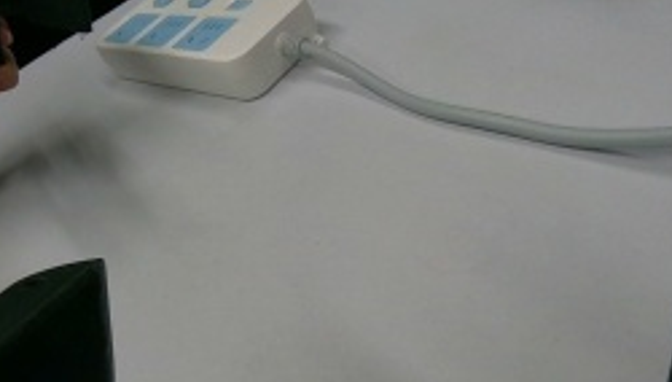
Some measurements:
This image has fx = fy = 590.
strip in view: Yes
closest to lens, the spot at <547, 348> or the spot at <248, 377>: The spot at <547, 348>
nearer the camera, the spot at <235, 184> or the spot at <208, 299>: The spot at <208, 299>
